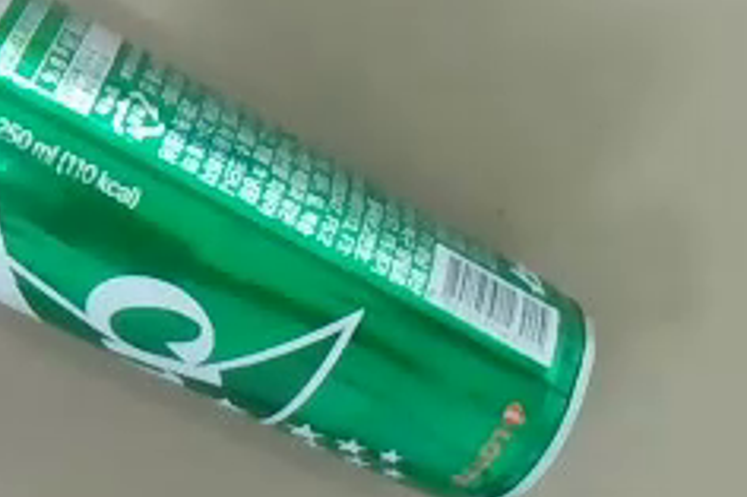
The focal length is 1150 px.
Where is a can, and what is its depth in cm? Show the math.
Pixel: (235, 292)
Endpoints: (183, 384), (302, 146)
Size in pixels = √((302 - 183)² + (384 - 146)²) = 266 px
Real size ≈ 4.5 cm
Distance = focal length · real size / size in pixels = 1150 · 4.5 / 266 = 19.5 cm
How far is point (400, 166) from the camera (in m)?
0.24
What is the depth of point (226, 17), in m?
0.21
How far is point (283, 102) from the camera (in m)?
0.22
